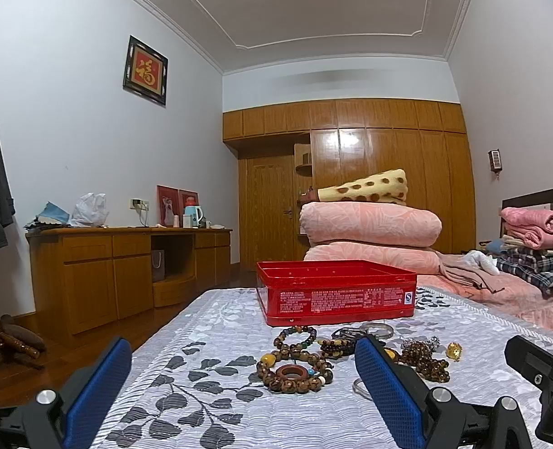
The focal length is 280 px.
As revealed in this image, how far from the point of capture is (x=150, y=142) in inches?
98.42

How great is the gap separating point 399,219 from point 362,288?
2.766 feet

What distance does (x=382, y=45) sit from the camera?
319.6cm

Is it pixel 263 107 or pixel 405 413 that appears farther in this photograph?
pixel 263 107

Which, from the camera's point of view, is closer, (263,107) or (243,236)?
(263,107)

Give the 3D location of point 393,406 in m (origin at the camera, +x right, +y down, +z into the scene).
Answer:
(0.040, 0.057, 0.070)

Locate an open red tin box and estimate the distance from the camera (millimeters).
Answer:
(335, 291), 373 millimeters

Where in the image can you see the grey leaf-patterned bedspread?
(224,437)

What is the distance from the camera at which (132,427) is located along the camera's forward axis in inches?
4.89

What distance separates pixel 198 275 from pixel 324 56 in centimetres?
358.4

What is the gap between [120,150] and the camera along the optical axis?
6.925 ft

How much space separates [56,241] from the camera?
3.818ft

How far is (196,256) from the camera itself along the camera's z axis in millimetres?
2417

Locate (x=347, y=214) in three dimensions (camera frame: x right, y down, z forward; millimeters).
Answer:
(303, -47, 1170)

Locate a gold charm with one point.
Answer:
[455,350]

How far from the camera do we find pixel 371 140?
344.5 cm

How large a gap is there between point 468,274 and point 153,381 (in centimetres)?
112.9

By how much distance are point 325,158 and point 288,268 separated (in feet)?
10.566

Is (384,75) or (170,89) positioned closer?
(170,89)

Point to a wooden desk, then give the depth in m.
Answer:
(117,265), 1.533 m

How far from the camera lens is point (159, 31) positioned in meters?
2.478

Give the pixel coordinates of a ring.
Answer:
[293, 374]
